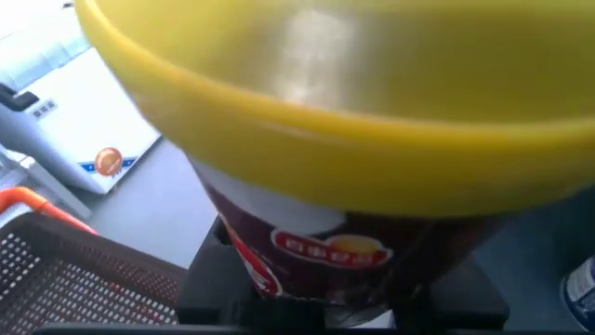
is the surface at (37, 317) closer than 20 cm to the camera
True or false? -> False
